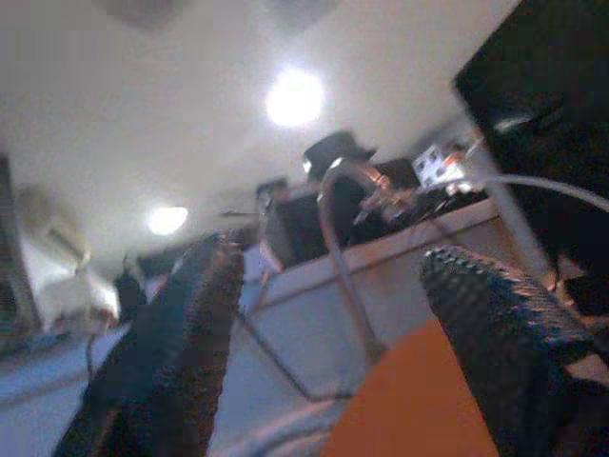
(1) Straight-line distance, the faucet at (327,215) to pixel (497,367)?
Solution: Approx. 20.8 in.
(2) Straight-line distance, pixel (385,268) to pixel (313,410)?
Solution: Approx. 10.1 in.
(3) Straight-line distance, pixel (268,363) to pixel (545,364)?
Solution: Approx. 21.4 in.
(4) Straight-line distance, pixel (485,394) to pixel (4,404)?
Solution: Approx. 23.1 in.
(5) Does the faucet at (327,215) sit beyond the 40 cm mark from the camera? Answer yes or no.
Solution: Yes.
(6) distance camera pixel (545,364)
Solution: Approx. 2.4 in.
